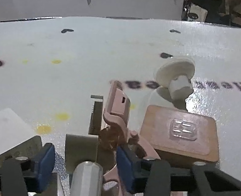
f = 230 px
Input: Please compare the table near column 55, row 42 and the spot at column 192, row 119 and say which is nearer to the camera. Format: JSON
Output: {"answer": "spot at column 192, row 119"}
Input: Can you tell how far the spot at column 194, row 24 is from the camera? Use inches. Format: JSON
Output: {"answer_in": 24.1}
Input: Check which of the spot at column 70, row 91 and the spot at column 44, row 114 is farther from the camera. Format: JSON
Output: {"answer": "spot at column 70, row 91"}
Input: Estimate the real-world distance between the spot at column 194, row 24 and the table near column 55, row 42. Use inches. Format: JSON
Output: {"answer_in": 15.8}
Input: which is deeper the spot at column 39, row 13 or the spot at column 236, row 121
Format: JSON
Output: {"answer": "spot at column 39, row 13"}
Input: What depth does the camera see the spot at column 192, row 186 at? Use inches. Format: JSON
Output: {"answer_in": 3.4}
